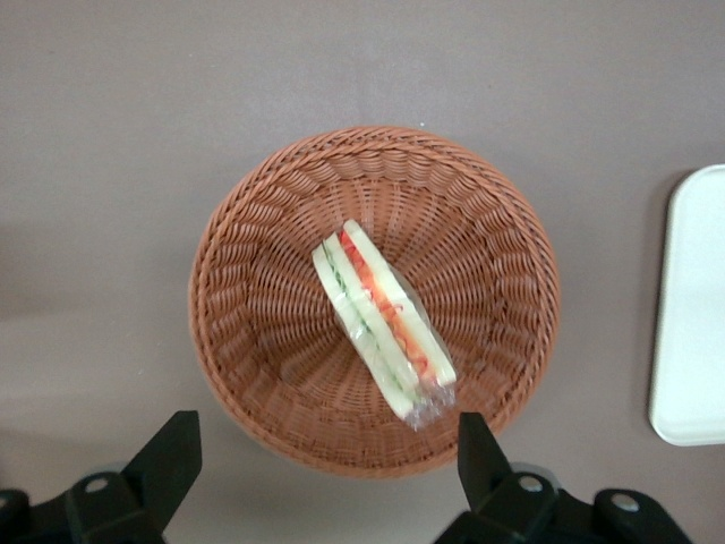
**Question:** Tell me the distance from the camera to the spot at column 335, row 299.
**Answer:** About 12.8 in from the camera.

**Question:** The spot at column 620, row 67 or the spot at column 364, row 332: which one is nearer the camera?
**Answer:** That would be the spot at column 364, row 332.

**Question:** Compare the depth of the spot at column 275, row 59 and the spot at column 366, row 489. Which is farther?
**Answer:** That would be the spot at column 366, row 489.

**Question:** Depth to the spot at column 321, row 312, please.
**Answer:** 15.1 in from the camera.

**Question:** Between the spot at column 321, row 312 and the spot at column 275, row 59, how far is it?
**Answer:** Roughly 8.3 in.

